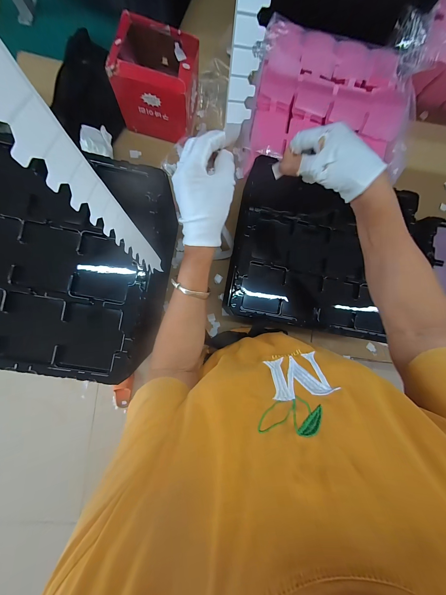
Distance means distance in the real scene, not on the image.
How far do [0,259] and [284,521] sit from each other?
443 mm

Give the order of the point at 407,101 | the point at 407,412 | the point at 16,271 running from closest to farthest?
the point at 407,412 → the point at 16,271 → the point at 407,101

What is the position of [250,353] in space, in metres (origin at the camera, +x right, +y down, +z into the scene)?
(0.041, 0.084, 0.341)

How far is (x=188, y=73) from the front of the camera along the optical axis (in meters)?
0.427

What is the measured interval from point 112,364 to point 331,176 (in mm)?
387

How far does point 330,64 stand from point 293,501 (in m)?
0.730

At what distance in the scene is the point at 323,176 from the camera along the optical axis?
0.916 ft

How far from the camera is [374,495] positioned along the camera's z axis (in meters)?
0.151

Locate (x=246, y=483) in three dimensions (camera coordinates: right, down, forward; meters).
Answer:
(0.017, 0.135, 0.165)

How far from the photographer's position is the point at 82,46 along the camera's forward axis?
1.610ft

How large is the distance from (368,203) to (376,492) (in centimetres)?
27.6

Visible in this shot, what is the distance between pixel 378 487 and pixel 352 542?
40 millimetres

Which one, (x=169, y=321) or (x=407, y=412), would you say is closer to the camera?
(x=407, y=412)

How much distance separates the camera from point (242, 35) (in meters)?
0.203

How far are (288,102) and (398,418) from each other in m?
0.575

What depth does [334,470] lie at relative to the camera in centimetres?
17.0

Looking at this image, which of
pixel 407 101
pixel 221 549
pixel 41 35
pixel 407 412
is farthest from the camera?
pixel 41 35

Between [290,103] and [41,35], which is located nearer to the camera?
[290,103]

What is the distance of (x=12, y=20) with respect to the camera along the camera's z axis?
1.663 feet

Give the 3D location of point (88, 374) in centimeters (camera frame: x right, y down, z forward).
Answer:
(-19.5, 11.1, 32.8)

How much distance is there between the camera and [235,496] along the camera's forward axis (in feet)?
0.522

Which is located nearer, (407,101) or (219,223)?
(219,223)

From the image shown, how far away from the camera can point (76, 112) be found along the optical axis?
52.3cm
